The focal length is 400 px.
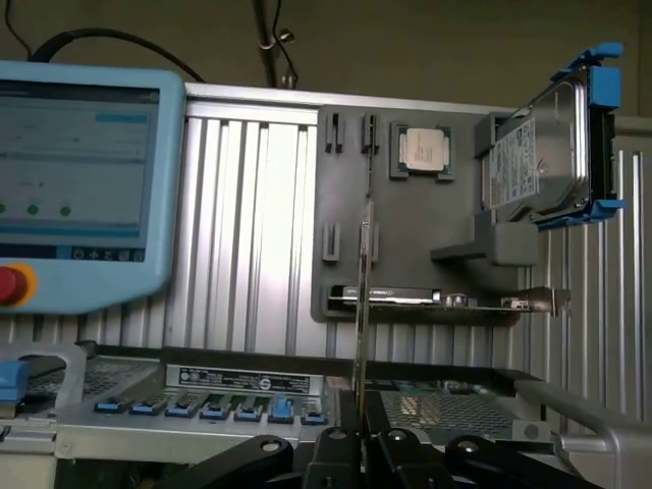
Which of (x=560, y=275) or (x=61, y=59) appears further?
(x=61, y=59)

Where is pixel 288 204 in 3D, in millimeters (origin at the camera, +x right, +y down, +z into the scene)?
(-36, -45, 403)

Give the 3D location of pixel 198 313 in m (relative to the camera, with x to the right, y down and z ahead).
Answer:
(-0.122, 0.062, 0.385)

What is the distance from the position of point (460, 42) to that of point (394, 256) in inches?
49.57

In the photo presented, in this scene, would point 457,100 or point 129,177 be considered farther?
point 457,100

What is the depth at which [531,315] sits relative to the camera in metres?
0.41

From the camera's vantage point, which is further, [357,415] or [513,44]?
[513,44]

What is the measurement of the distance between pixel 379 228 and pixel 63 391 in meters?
0.28

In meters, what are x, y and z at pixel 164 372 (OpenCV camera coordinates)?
(-0.144, 0.111, 0.358)

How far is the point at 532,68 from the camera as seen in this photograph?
136.2 centimetres

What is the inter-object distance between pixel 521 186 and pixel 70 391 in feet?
1.16

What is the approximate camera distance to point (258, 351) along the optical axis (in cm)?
38.5

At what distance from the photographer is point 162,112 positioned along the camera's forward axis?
14.41 inches

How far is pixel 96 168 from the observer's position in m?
0.36

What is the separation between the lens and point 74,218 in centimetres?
35.3

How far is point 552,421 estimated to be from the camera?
28.3cm

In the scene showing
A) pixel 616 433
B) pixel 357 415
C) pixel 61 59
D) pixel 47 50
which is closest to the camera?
pixel 357 415

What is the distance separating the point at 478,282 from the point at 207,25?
1.30 m

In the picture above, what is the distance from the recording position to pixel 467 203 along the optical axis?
15.96 inches

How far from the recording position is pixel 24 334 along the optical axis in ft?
1.23

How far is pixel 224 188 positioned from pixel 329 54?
3.590ft

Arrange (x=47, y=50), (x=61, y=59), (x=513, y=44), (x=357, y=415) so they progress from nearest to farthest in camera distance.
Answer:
(x=357, y=415) → (x=47, y=50) → (x=61, y=59) → (x=513, y=44)

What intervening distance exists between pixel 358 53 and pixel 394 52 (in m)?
0.12
